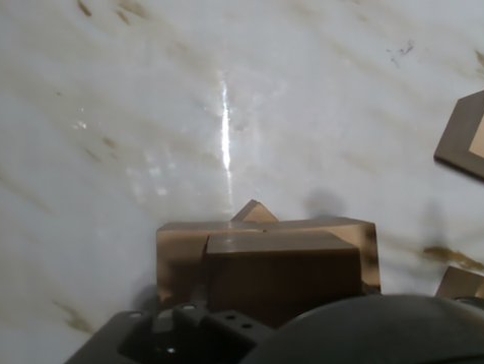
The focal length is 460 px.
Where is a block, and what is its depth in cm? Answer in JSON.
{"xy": [475, 148], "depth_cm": 30.9}
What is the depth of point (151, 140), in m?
0.36
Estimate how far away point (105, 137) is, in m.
0.36
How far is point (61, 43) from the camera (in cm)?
36.6
